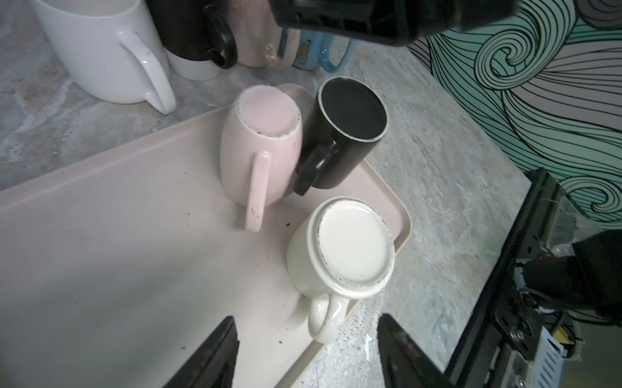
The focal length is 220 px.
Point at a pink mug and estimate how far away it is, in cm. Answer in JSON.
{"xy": [256, 161], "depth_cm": 17.4}
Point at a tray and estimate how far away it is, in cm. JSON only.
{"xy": [100, 251], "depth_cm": 19.0}
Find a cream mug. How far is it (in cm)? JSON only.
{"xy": [350, 245], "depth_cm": 17.8}
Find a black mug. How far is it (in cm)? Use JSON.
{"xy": [347, 148], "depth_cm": 21.0}
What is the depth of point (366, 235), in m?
0.185
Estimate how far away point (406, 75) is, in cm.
46.3
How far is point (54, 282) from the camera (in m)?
0.174
